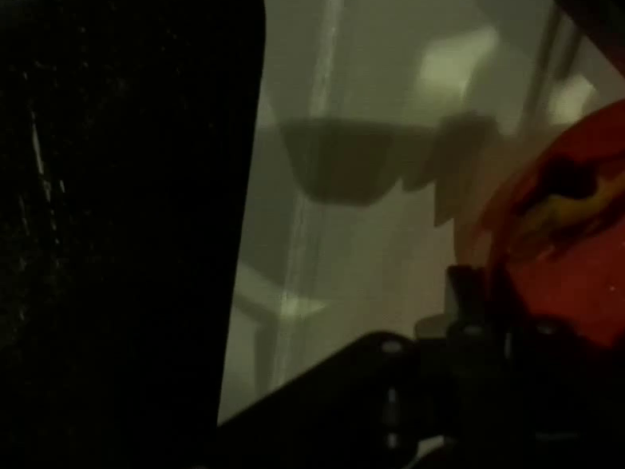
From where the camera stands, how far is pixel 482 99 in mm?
192

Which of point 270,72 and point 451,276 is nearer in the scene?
point 451,276

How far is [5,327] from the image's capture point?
219mm

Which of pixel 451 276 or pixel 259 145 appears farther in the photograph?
pixel 259 145

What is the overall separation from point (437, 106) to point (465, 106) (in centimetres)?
1.2

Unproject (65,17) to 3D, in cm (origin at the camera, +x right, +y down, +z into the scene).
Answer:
(-8.1, -7.2, 20.4)

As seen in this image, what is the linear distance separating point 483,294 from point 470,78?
0.258ft

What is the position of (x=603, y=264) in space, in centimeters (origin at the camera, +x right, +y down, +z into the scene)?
(10.0, 1.0, 19.2)

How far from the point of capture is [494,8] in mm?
182

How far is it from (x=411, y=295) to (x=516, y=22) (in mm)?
98

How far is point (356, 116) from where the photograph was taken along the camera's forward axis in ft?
0.562

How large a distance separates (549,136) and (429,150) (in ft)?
0.192

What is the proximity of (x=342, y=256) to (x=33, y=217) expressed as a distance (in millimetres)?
111

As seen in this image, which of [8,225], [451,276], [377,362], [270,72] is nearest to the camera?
[377,362]

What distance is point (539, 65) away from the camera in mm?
199

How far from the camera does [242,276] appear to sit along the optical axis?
206 mm

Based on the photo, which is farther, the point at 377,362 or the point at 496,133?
the point at 496,133

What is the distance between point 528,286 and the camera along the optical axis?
0.628 feet

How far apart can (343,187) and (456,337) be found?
2.70 inches

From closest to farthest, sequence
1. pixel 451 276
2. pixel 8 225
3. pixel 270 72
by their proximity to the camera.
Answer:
pixel 451 276, pixel 270 72, pixel 8 225

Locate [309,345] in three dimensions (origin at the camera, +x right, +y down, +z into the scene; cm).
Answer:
(-0.1, 3.5, 18.7)

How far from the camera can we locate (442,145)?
19.0 centimetres

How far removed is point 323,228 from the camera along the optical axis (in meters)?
0.178
